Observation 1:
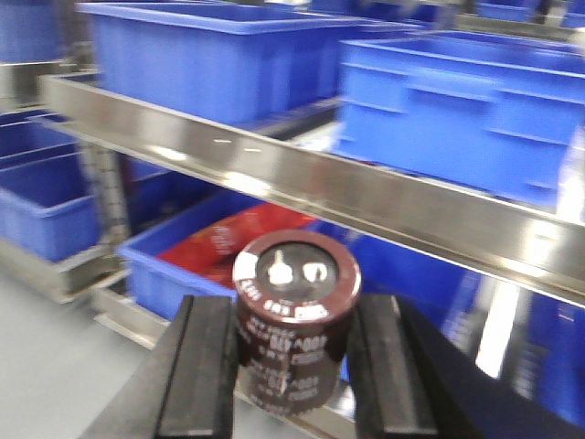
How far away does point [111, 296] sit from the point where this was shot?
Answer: 126.6 cm.
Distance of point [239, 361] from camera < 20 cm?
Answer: Yes.
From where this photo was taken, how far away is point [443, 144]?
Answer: 59.5 cm.
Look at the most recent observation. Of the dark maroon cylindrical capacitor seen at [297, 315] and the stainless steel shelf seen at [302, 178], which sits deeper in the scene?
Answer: The stainless steel shelf.
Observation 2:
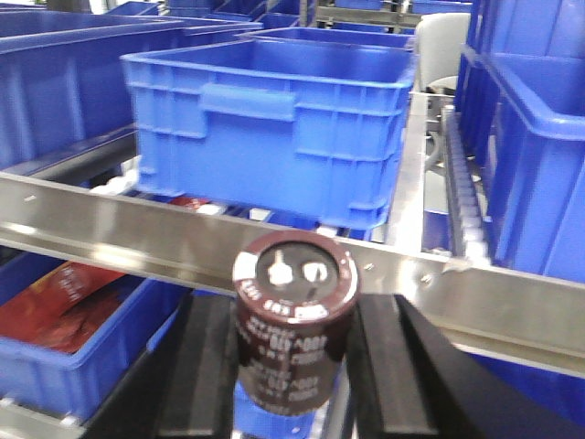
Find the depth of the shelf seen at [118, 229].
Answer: 53.9 cm.
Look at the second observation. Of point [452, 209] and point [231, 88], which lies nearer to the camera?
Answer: Point [231, 88].
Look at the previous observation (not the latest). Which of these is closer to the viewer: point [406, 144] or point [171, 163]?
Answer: Point [406, 144].
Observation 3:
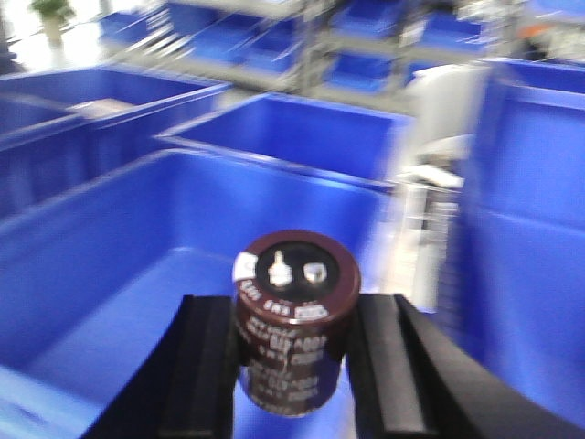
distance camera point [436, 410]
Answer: 7.7 cm.
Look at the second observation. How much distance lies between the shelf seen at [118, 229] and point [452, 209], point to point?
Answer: 42.6 cm.
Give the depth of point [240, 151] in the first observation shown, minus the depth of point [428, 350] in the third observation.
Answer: 62.2 cm.
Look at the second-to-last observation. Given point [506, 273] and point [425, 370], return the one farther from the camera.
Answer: Point [506, 273].
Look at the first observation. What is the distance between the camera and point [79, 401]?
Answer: 116.8 cm.
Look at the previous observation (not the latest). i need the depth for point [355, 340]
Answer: 10.2 cm.
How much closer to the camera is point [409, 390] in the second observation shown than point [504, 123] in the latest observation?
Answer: 47.7 cm.
